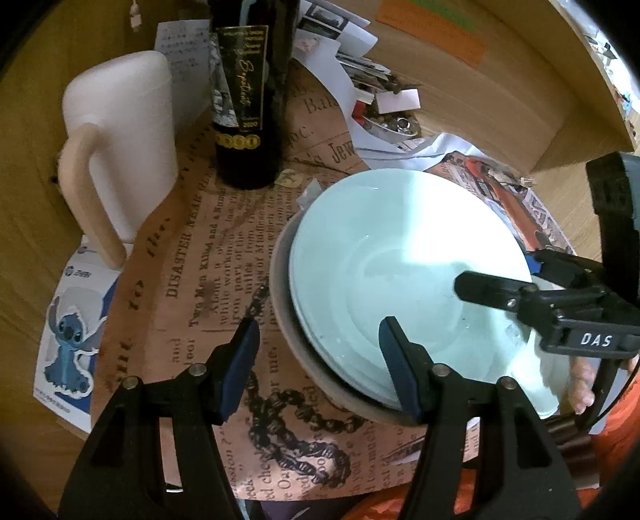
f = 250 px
Looking at this photo, is the white pitcher @ column 120, row 152 farther from the camera than the point at column 222, row 64?

no

Looking at this photo, is the grey dish @ column 282, row 296 farther from the camera than the dark wine bottle @ column 248, row 92?

no

Looking at this photo, is the point at column 417, row 407 farther from the camera than the pale green bowl @ column 400, row 272?

no

Looking at this photo, is the point at column 208, row 90 farther from the camera than the point at column 395, row 429?

yes

Looking at this photo, is the point at column 327, row 232 farther from the camera than the point at column 342, row 126?

no

What's the depth to the point at column 208, row 304?

I'd estimate 6.2 inches.

Estimate, in the real 3D scene, the distance from the white pitcher @ column 120, row 152 to the grey dish @ column 282, row 296.

5.1 inches

What's the distance between the point at column 327, row 232 and the dark wine bottle @ column 248, row 92?

Somewhere around 5.0 inches.

